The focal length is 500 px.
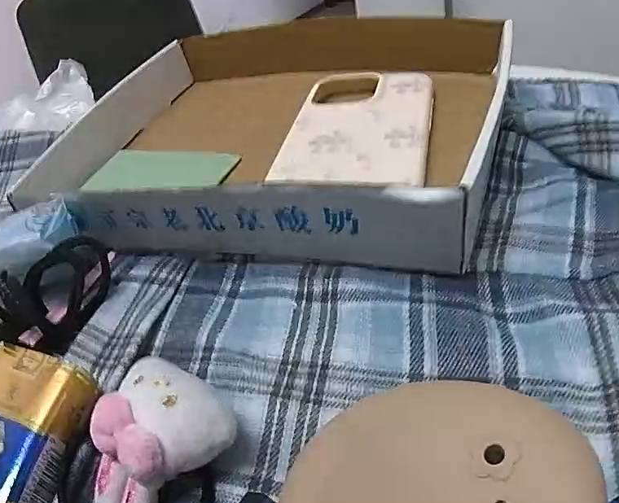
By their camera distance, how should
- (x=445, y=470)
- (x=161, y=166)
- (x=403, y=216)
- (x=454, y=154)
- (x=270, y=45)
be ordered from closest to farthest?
(x=445, y=470), (x=403, y=216), (x=454, y=154), (x=161, y=166), (x=270, y=45)

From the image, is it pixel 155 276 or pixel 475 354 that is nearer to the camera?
pixel 475 354

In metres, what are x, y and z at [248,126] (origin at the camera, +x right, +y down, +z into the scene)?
(-0.039, -0.075, 0.294)

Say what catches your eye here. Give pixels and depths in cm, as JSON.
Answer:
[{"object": "plush toy", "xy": [152, 435], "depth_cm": 12.2}, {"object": "shallow box", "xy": [307, 223], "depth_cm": 18.1}, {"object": "phone case", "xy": [360, 137], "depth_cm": 23.9}]

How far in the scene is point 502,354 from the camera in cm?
14.2

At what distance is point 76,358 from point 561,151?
237mm

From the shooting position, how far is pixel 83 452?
14.8 cm

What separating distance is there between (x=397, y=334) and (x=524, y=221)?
79 mm

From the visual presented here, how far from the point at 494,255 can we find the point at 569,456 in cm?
9.7

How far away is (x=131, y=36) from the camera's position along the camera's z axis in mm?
951

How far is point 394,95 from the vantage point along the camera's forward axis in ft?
0.872

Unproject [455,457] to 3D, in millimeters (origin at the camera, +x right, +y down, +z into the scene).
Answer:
(33, 47, 104)

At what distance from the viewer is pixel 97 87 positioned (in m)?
0.995

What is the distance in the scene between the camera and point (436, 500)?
97mm

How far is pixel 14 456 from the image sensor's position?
13.2 cm

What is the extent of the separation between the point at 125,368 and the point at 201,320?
0.112 ft

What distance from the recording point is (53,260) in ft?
0.657

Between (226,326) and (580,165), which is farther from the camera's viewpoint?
(580,165)
